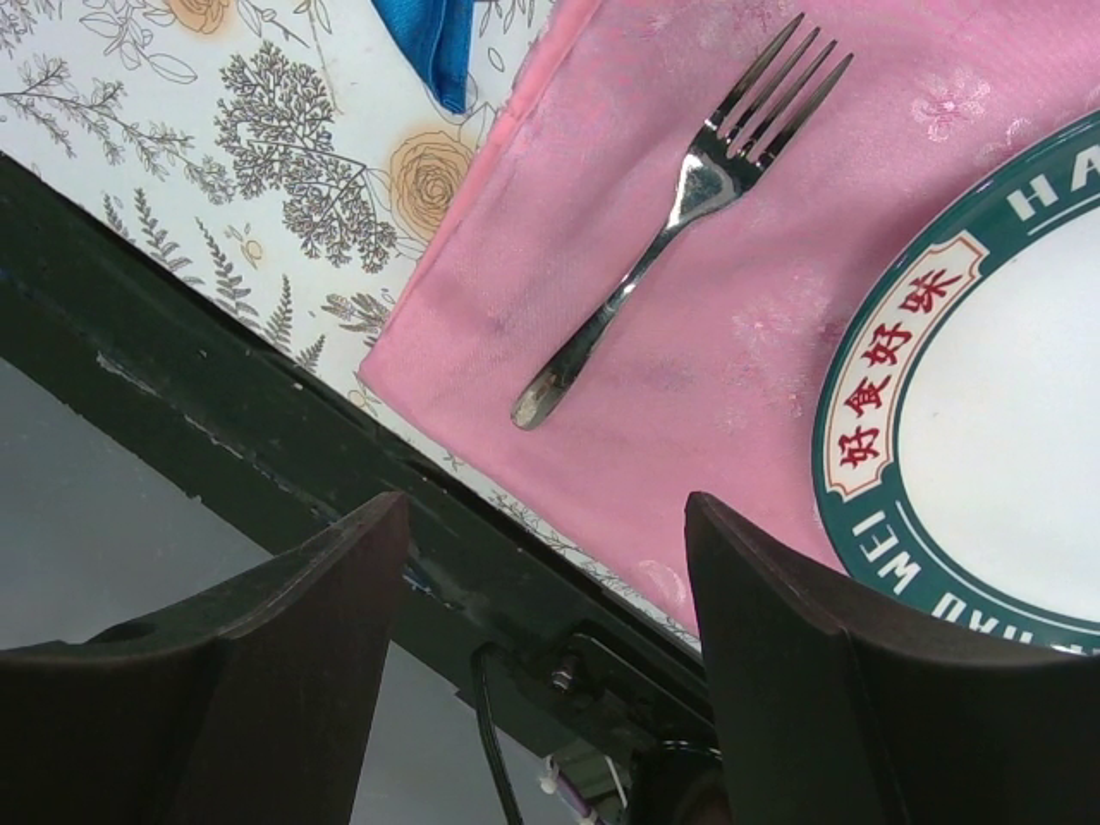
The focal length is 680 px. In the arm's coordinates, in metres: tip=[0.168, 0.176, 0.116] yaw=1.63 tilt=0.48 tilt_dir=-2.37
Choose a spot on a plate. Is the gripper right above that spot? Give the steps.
Plate: pixel (956, 428)
Going straight down, the gripper lands at: (643, 338)
Gap right in the image ≈ 0.100 m
Gap up in the image ≈ -0.015 m
Image right, in the arm's axes = (cos(yaw), sin(yaw)) = (cos(1.63), sin(1.63)) = (-0.059, 0.998)
Image up, in the arm's axes = (-sin(yaw), cos(yaw)) = (-0.998, -0.059)
Move = gap right × image right + gap up × image up = 0.100 × (-0.059, 0.998) + (-0.015) × (-0.998, -0.059) = (0.009, 0.101) m
Goal = tip + move = (0.168, 0.176) + (0.009, 0.101) = (0.177, 0.277) m
Length of the move = √(0.009² + 0.101²) = 0.101 m
Lined up (within 0.02 m)? 0.101 ≥ 0.02, so no
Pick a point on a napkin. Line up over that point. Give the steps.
Napkin: pixel (696, 394)
Going straight down, the gripper lands at: (643, 338)
Gap right in the image ≈ 0.020 m
Gap up in the image ≈ -0.019 m
Image right, in the arm's axes = (cos(yaw), sin(yaw)) = (cos(1.63), sin(1.63)) = (-0.059, 0.998)
Image up, in the arm's axes = (-sin(yaw), cos(yaw)) = (-0.998, -0.059)
Move = gap right × image right + gap up × image up = 0.020 × (-0.059, 0.998) + (-0.019) × (-0.998, -0.059) = (0.018, 0.021) m
Goal = tip + move = (0.168, 0.176) + (0.018, 0.021) = (0.186, 0.197) m
Length of the move = √(0.018² + 0.021²) = 0.028 m
Lined up before the move (within 0.02 m)? 0.028 ≥ 0.02, so no
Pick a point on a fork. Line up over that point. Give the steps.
Fork: pixel (724, 164)
Going straight down, the gripper lands at: (643, 338)
Gap right in the image ≈ 0.021 m
Gap up in the image ≈ 0.059 m
Image right, in the arm's axes = (cos(yaw), sin(yaw)) = (cos(1.63), sin(1.63)) = (-0.059, 0.998)
Image up, in the arm's axes = (-sin(yaw), cos(yaw)) = (-0.998, -0.059)
Move = gap right × image right + gap up × image up = 0.021 × (-0.059, 0.998) + 0.059 × (-0.998, -0.059) = (-0.060, 0.017) m
Goal = tip + move = (0.168, 0.176) + (-0.060, 0.017) = (0.108, 0.193) m
Length of the move = √((-0.060)² + 0.017²) = 0.062 m
Lined up before the move (within 0.02 m)? 0.062 ≥ 0.02, so no
